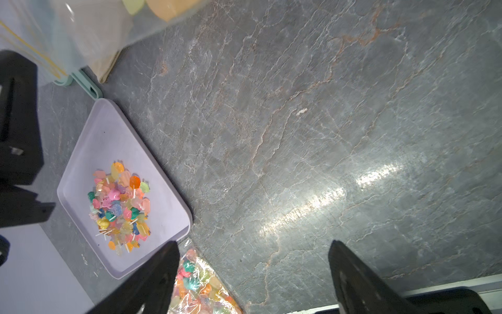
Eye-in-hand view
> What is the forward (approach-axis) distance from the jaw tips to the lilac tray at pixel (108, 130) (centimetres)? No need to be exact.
24 centimetres.
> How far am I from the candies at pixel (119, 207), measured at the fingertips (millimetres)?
397 millimetres.
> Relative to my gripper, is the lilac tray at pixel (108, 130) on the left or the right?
Left.
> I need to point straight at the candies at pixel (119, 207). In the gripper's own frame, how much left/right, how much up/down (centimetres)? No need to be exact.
Left by 28 centimetres, then down by 17 centimetres.
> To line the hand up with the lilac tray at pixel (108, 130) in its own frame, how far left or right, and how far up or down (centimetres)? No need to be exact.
Left by 27 centimetres, then down by 2 centimetres.
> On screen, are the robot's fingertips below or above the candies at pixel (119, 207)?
Below.
